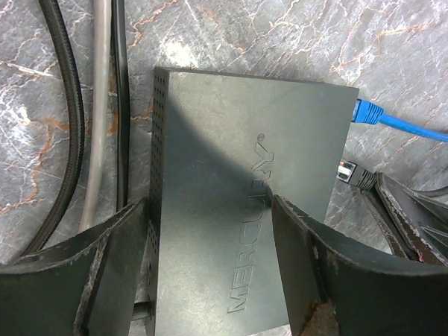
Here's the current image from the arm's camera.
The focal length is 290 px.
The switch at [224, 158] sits 0.031 m from the gripper's fingertips.
